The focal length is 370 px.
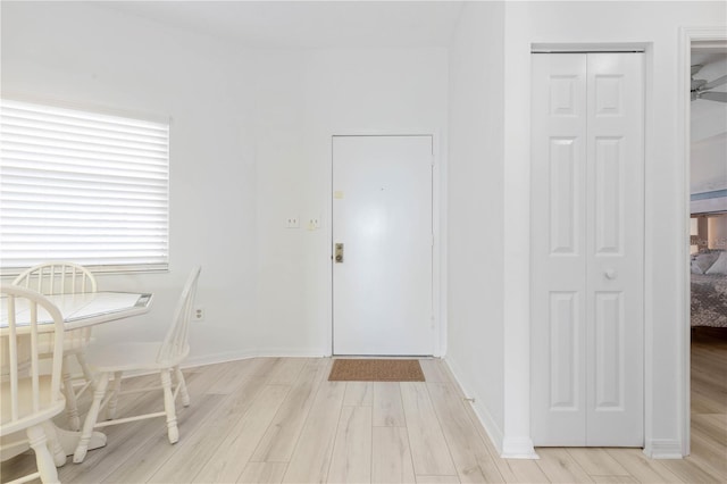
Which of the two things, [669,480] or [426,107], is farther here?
[426,107]

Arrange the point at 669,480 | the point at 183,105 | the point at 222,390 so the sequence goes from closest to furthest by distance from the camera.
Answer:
the point at 669,480, the point at 222,390, the point at 183,105

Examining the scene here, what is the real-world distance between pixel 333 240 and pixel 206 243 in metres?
1.09

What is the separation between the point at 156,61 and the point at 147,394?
2.55 metres

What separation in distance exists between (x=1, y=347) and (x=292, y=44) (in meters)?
2.94

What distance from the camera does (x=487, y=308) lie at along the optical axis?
2.06m

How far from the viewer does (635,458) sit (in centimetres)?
176

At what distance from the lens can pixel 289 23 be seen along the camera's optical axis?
2973mm

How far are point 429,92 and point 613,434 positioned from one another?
9.25 ft

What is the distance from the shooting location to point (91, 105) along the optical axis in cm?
275

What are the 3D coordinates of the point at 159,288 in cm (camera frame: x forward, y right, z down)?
(297, -164, 37)

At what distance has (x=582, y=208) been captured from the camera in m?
1.82

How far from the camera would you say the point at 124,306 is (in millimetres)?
1867

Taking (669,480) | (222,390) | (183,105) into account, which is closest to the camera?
(669,480)

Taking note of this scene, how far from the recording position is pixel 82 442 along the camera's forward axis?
5.73ft

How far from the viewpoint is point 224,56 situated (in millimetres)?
3234

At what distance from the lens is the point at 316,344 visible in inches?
132

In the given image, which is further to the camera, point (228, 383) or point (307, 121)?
point (307, 121)

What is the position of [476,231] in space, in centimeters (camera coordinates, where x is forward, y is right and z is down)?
(229, 70, -7)

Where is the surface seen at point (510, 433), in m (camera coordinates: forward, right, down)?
(1.78, 0.71, 0.93)

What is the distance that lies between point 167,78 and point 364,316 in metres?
2.59

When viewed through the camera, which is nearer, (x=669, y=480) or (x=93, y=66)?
(x=669, y=480)

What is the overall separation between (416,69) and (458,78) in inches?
22.5
